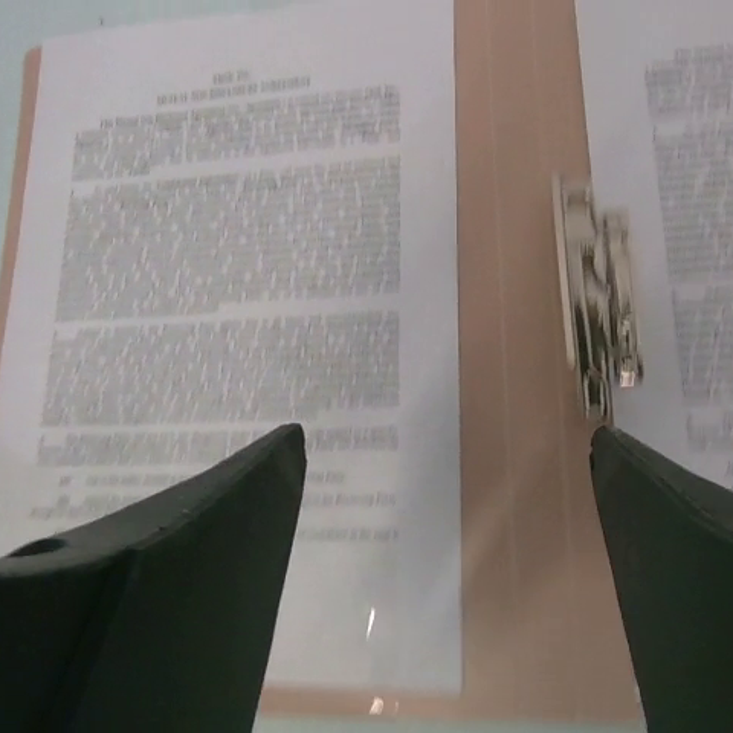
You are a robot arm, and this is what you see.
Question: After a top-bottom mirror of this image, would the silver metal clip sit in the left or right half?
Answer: right

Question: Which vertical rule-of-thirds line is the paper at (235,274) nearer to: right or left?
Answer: left

